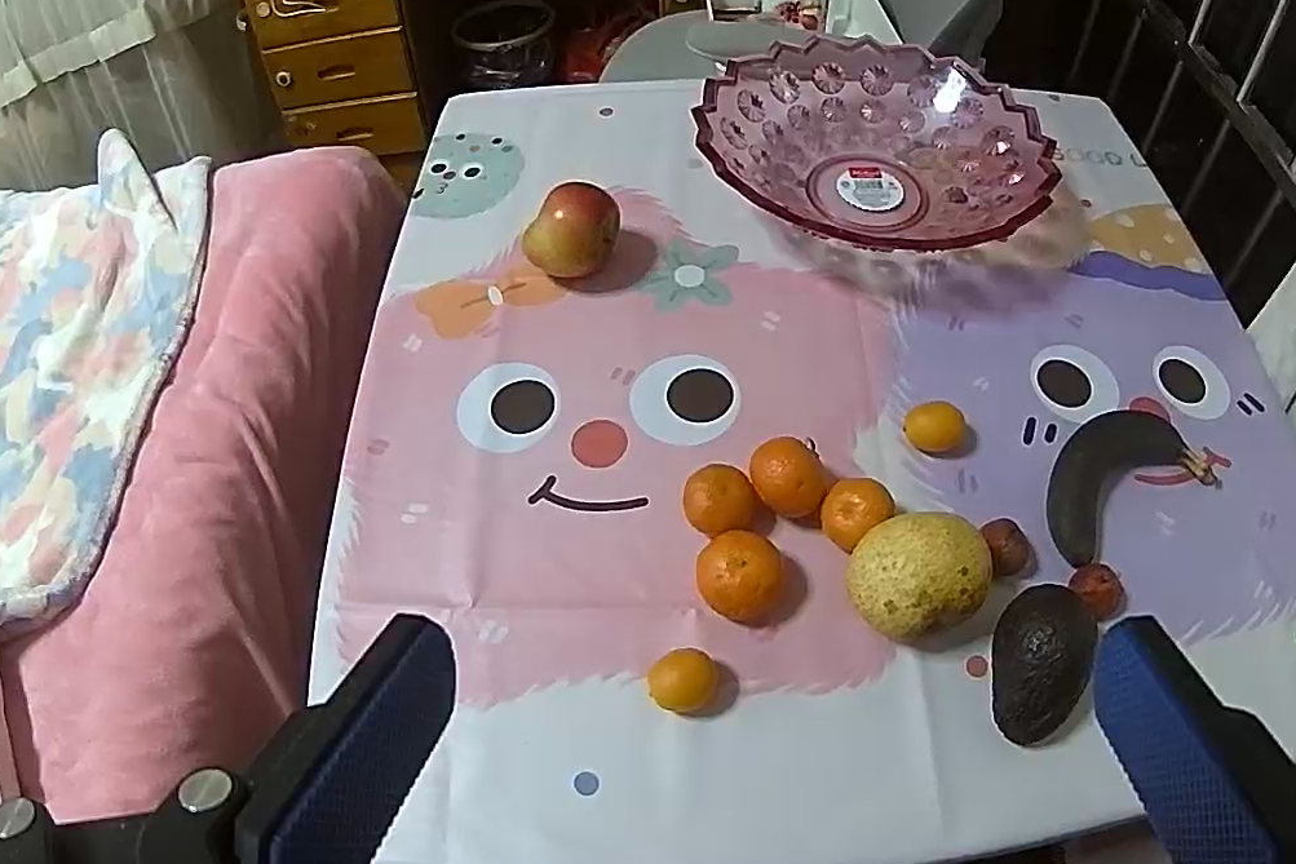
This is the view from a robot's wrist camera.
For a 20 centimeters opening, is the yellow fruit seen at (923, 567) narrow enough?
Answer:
yes
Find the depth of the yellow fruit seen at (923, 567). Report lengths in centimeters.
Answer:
37.3 centimeters
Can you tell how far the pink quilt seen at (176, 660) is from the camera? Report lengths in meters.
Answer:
0.495 meters
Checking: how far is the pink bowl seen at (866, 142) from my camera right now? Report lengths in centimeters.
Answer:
66.0 centimeters
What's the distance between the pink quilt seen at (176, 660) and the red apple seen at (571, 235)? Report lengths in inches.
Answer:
18.8 inches
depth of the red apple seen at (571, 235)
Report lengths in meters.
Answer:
0.523 meters
